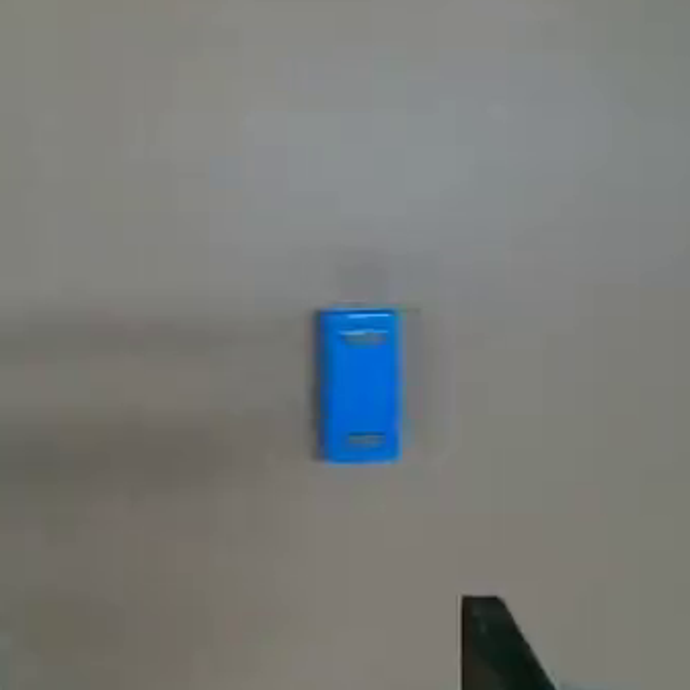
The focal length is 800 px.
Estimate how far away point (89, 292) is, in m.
0.576
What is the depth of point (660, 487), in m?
0.602
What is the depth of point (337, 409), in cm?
56.0
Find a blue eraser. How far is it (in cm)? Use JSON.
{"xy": [360, 385], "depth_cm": 55.8}
